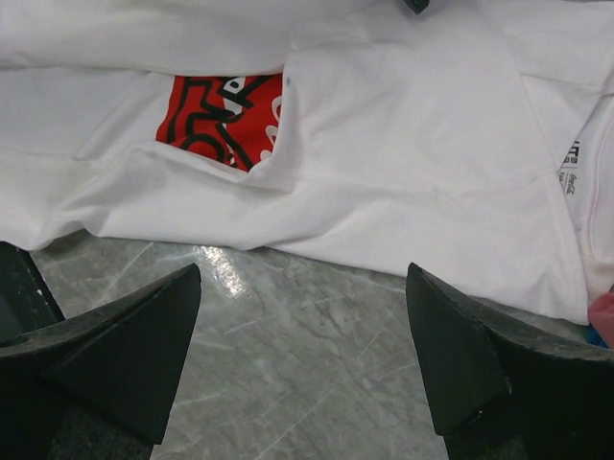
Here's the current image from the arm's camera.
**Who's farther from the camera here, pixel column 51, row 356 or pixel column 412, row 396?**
pixel column 412, row 396

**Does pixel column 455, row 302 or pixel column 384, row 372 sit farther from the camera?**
pixel column 384, row 372

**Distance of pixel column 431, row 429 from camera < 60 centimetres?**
yes

